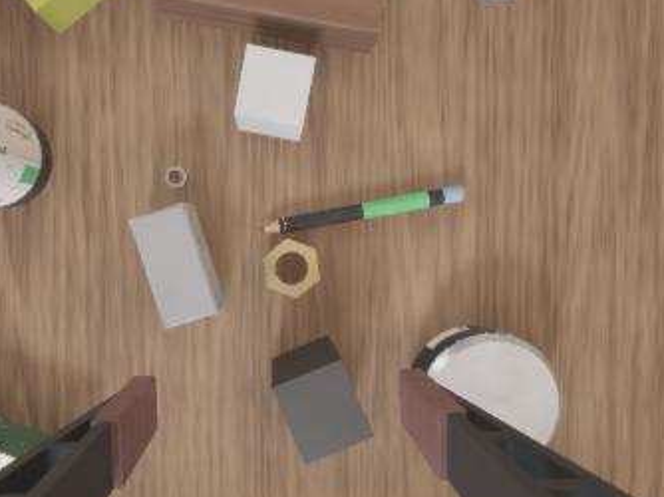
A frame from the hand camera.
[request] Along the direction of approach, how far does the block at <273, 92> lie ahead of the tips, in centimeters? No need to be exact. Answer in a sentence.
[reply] The approach-axis offset between the TCP and the block at <273, 92> is 12 centimeters.
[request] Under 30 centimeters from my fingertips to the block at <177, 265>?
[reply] Yes
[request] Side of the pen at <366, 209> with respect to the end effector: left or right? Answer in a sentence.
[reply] The lateral correction needed for the pen at <366, 209> is to the right.
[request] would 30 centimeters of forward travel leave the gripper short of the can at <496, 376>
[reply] No
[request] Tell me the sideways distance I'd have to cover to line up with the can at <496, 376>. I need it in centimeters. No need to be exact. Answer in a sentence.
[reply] The left/right gap between the gripper fingers and the can at <496, 376> measures 13 centimeters right.
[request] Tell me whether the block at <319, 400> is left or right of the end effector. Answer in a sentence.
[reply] Relative to the end effector, the block at <319, 400> falls on the right.
